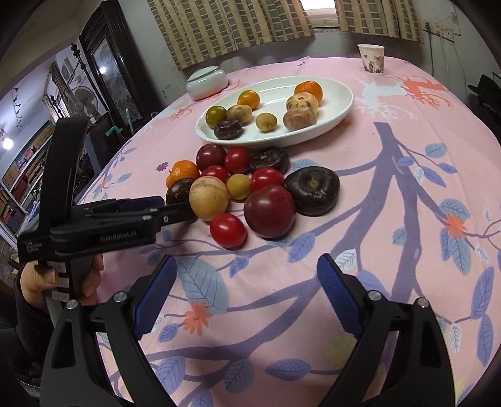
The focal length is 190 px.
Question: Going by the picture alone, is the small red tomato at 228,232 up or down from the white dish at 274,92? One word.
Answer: Down

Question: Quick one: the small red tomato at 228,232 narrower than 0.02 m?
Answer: No

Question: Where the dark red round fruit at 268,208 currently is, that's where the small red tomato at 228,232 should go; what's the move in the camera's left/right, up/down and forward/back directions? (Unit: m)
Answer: Right: 0.030 m, up: 0.019 m, back: 0.012 m

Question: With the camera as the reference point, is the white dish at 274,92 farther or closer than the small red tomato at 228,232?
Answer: Farther

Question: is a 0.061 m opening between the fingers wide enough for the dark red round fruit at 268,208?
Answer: Yes

